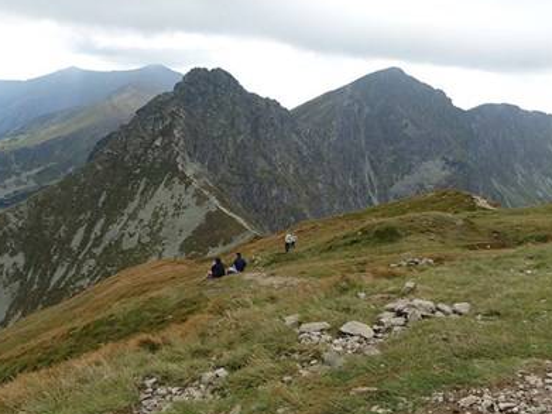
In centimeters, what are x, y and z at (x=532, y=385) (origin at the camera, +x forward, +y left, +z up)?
(1318, -591, -409)

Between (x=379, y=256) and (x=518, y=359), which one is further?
(x=379, y=256)

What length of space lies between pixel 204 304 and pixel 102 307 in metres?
39.5

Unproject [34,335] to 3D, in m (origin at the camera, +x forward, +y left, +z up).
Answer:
(68.28, 29.12, -15.50)

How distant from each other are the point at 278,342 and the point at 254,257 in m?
39.3

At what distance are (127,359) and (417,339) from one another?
31.7 ft

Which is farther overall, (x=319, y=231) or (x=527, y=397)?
(x=319, y=231)

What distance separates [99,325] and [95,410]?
85.3 ft

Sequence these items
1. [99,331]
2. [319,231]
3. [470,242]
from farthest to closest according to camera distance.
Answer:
[319,231] > [470,242] > [99,331]

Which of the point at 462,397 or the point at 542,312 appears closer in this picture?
the point at 462,397

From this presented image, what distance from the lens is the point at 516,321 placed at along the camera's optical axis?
17.7m

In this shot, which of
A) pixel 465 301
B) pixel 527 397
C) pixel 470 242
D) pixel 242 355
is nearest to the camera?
pixel 527 397

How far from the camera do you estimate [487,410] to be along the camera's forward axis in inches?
479

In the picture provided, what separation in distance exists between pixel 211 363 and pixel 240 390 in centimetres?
276

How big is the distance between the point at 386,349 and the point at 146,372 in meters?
7.40

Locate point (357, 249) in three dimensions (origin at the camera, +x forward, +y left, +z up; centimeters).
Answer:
(4791, -689, -358)

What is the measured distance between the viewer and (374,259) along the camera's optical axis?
1558 inches

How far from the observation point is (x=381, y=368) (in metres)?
14.8

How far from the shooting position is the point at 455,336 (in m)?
16.1

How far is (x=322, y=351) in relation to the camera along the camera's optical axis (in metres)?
16.7

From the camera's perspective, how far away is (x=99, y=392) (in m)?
16.5

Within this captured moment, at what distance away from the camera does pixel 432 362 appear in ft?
47.7

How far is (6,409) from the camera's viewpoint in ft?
56.0
